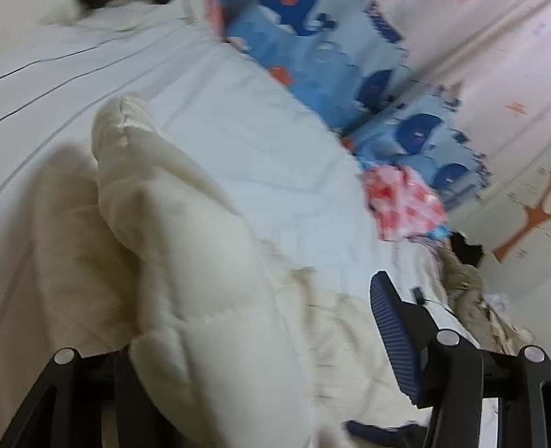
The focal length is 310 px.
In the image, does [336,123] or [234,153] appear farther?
[336,123]

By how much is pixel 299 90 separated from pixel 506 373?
3.754 ft

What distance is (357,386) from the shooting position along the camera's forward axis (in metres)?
0.28

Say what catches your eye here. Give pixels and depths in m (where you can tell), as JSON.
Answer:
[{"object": "white striped bed sheet", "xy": [23, 94]}, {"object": "pink checked cloth", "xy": [403, 204], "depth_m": 1.002}, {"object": "thick cream quilt", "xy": [198, 269]}]

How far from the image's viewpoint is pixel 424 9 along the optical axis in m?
0.86

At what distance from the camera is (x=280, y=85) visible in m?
0.99

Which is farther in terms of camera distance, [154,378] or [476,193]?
[476,193]

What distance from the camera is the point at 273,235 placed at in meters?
0.49

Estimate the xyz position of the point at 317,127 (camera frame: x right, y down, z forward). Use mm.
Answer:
(140, -324, 986)

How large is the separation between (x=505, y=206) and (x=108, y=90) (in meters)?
2.05

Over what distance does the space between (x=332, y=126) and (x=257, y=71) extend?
1.403 ft

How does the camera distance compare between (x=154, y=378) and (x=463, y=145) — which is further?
(x=463, y=145)

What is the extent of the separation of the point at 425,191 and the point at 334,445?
118.3 cm

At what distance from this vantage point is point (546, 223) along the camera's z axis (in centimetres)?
125.7

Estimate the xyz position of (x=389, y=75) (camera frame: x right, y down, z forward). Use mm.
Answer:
(454, -596, 1067)

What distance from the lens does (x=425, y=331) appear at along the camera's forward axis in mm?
82

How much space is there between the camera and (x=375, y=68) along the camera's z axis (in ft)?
3.42

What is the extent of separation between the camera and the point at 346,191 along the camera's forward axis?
34.96 inches
